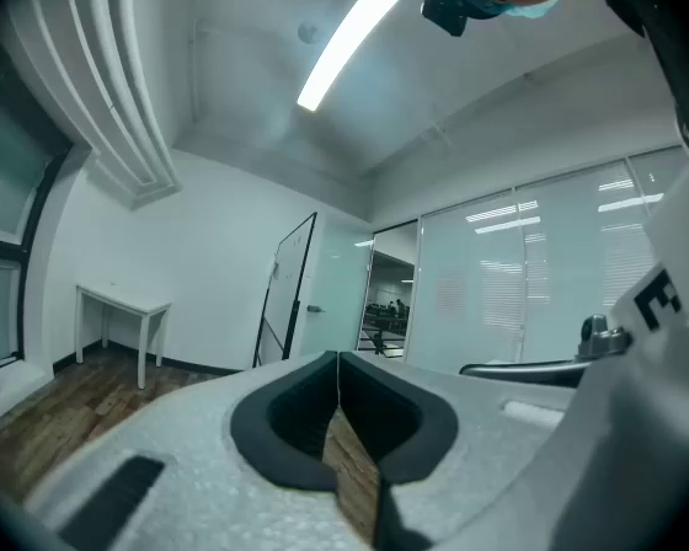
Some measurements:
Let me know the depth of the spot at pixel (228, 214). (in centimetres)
Close to 188.4cm.
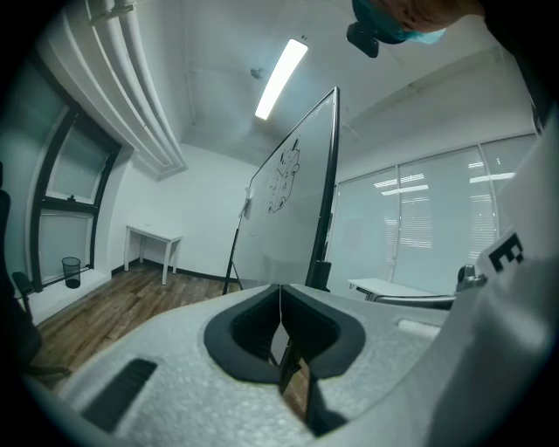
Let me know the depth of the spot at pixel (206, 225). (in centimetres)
Close to 231.3cm.
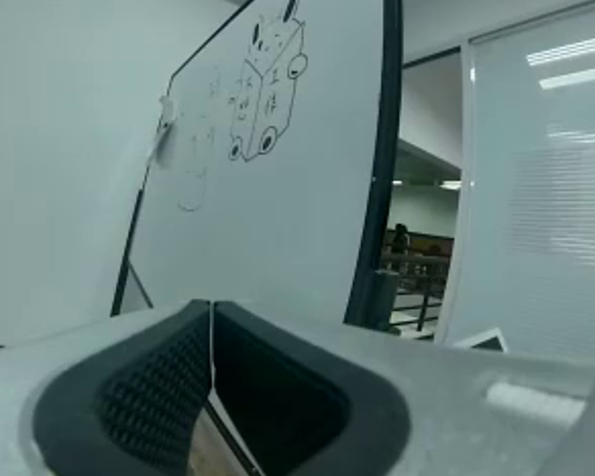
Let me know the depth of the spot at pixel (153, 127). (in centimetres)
Close to 146.3cm.
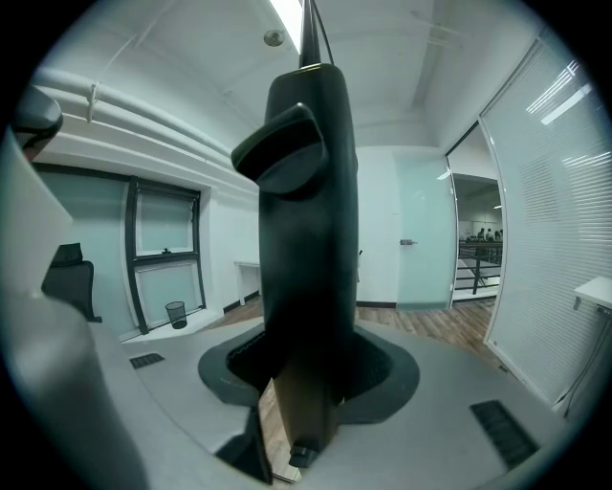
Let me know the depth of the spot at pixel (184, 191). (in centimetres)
Close to 147.8cm.
